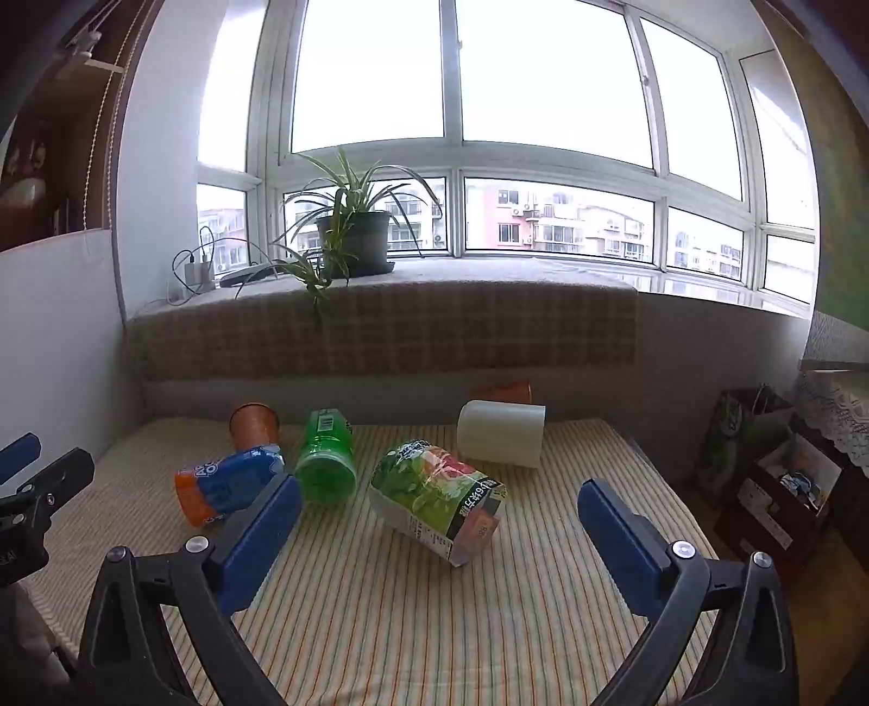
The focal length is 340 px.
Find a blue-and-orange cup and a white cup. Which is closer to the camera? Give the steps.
Blue-and-orange cup: pixel (228, 486), depth ≈ 26.8 cm
White cup: pixel (502, 431), depth ≈ 35.7 cm
Comparison: 26.8 < 35.7
Answer: blue-and-orange cup
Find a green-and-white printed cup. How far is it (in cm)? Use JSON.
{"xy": [440, 497], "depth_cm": 24.0}
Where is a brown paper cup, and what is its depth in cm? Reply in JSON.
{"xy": [253, 427], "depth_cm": 35.5}
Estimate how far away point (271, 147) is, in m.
0.920
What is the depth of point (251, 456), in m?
0.291
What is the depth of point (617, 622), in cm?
18.0
